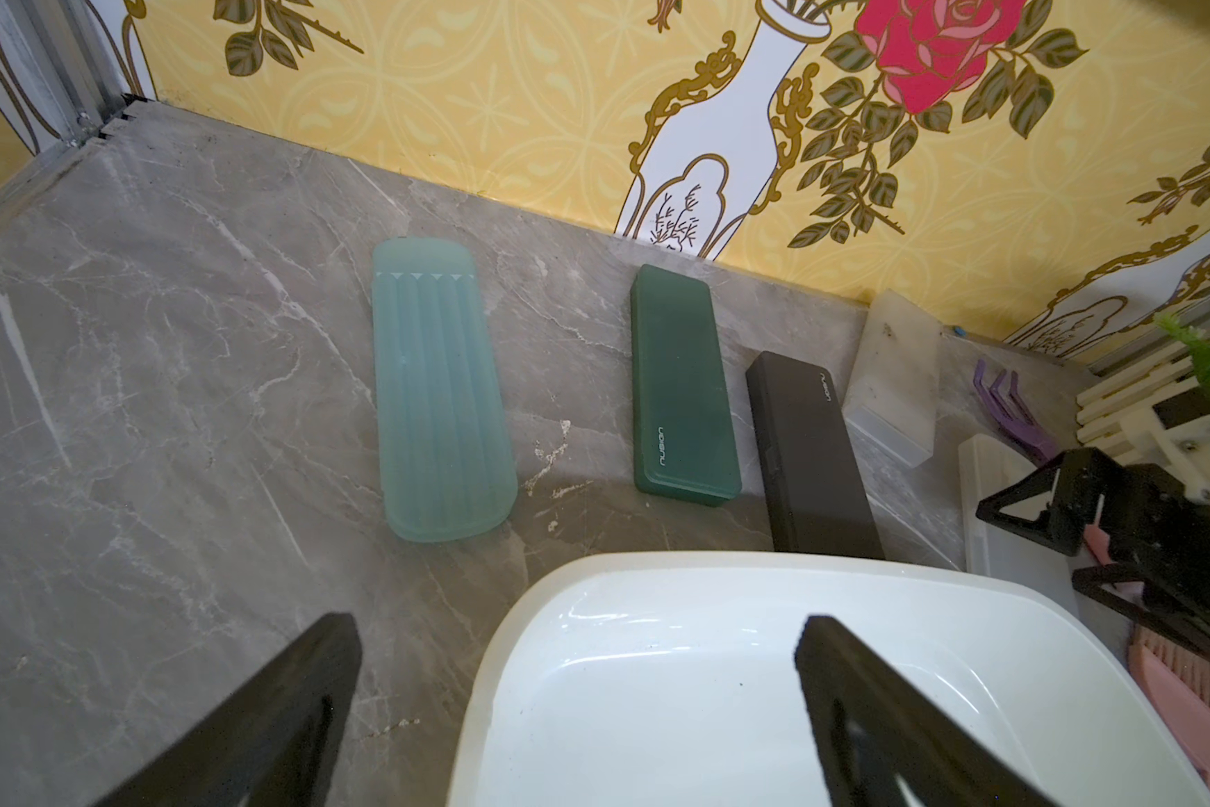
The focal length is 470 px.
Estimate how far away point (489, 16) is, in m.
0.359
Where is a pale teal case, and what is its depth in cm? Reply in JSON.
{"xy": [440, 392], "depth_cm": 31.1}
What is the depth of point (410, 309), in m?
0.322
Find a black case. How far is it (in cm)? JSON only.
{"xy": [813, 457], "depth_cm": 34.8}
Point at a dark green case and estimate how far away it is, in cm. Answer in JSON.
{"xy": [683, 388], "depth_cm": 34.9}
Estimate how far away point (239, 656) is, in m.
0.209
